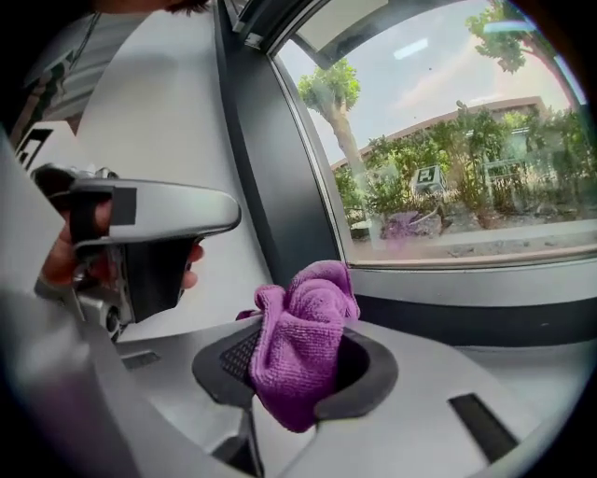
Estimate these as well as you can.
Quick one: depth of pixel (334, 135) (centimetres)? Round it. Answer: 21
Quick one: depth of pixel (309, 233) (centimetres)? Round it. Answer: 19
Quick one: depth of pixel (284, 121) (centimetres)? Round it. Answer: 19
Quick one: depth of pixel (198, 327) (centimetres)? Round it. Answer: 13
